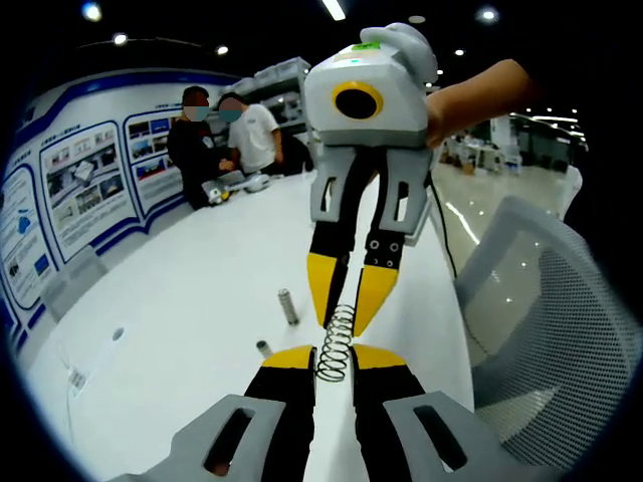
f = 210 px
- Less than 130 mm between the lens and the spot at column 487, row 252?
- No
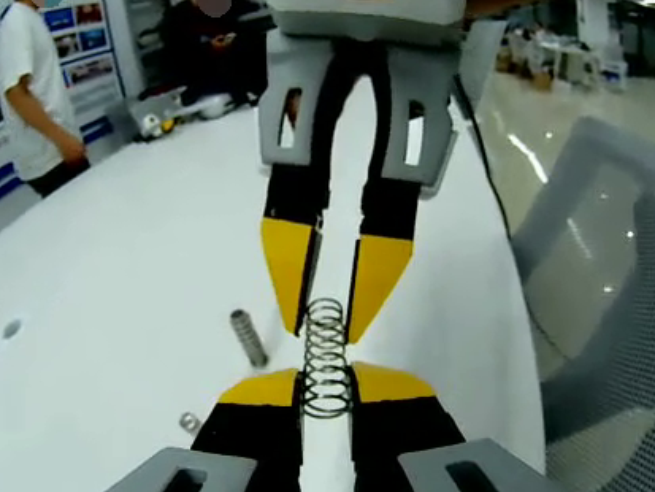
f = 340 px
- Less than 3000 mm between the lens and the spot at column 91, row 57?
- Yes
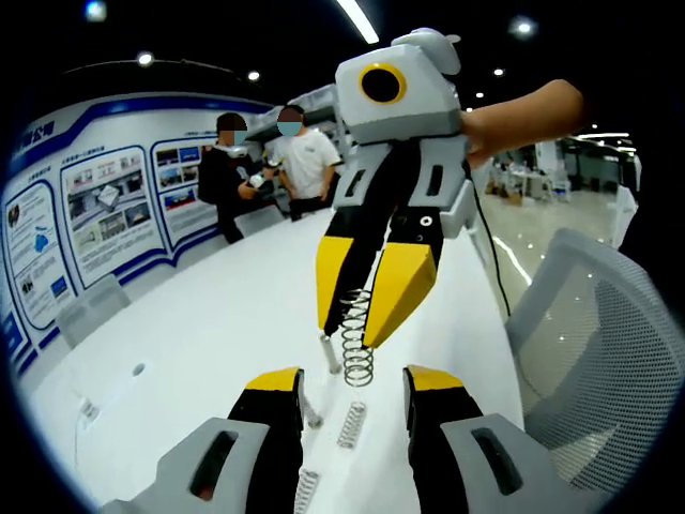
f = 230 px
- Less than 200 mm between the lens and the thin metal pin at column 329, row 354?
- No
